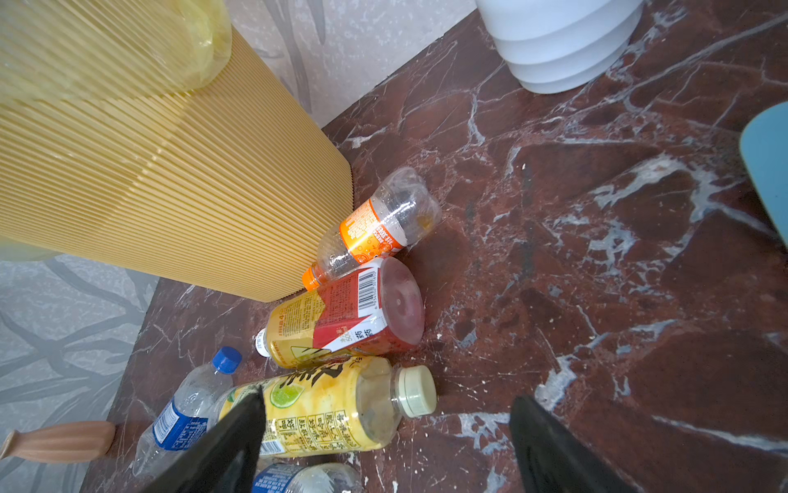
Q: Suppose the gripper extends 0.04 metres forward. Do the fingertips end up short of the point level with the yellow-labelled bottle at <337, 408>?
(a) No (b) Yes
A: b
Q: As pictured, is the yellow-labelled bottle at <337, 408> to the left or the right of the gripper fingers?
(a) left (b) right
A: a
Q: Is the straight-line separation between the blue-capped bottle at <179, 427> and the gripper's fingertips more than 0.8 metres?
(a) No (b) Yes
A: a
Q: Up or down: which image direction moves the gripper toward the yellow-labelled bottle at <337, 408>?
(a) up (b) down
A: b
